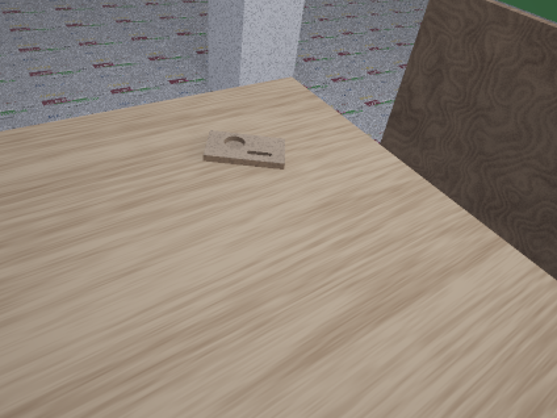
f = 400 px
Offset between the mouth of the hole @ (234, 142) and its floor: 0.7 cm
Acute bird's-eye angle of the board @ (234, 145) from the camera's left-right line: 1 deg
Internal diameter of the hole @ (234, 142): 2.7 cm
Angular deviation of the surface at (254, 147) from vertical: 88 deg
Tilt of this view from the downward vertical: 46 deg
